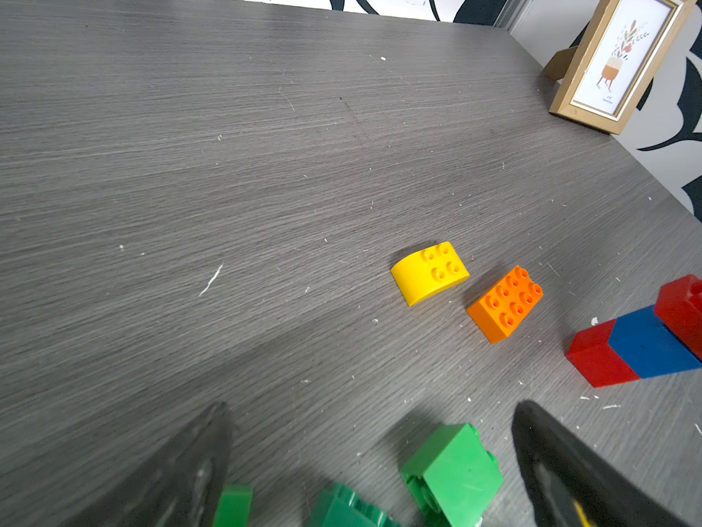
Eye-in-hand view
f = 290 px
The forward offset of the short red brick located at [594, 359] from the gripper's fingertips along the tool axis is eleven centimetres.
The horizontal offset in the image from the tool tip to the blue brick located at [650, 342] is nineteen centimetres to the right.
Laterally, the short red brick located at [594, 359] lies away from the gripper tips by eighteen centimetres to the right.
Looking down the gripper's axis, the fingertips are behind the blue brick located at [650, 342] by nine centimetres.
